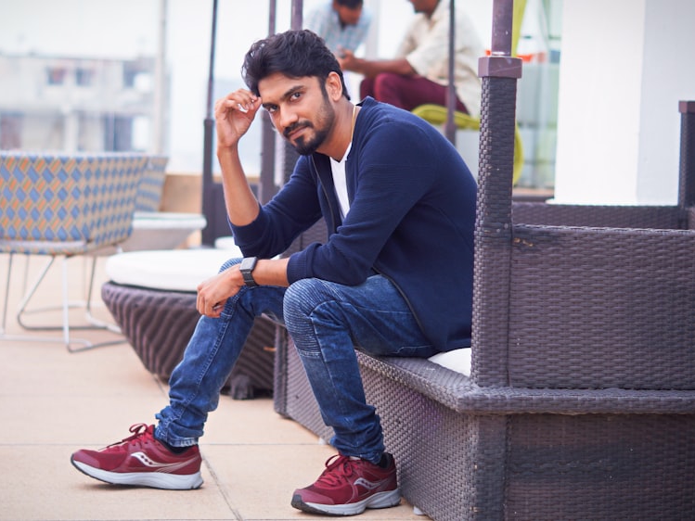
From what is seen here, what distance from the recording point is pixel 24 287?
5.09 m

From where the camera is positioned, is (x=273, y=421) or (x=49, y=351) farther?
(x=49, y=351)

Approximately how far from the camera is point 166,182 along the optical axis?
26.7 feet

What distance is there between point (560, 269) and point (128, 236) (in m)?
2.81

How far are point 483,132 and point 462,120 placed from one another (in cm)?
299

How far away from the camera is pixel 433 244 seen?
2.25m

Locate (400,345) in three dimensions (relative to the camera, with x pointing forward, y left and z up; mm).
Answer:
(2240, -110, -177)

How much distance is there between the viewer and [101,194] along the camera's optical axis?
4129 millimetres

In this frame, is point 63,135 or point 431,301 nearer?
point 431,301

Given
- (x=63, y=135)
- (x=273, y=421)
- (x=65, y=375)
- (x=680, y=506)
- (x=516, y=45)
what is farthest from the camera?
(x=63, y=135)

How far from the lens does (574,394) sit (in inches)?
76.3

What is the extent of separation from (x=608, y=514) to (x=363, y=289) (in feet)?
2.14

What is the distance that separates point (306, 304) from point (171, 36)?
6709mm

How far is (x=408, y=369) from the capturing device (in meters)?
2.15

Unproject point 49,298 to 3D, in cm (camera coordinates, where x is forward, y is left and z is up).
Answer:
(572, 161, -21)

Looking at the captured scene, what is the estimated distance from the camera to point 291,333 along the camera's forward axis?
2.25 m

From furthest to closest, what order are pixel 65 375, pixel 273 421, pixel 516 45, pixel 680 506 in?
pixel 516 45 > pixel 65 375 > pixel 273 421 > pixel 680 506

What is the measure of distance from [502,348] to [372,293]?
15.1 inches

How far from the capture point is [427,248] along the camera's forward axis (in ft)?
7.40

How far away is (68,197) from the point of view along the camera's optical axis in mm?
4032

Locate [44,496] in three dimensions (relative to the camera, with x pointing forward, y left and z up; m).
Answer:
(2.24, 0.64, -0.50)

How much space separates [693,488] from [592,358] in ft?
1.08

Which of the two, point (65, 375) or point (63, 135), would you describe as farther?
point (63, 135)
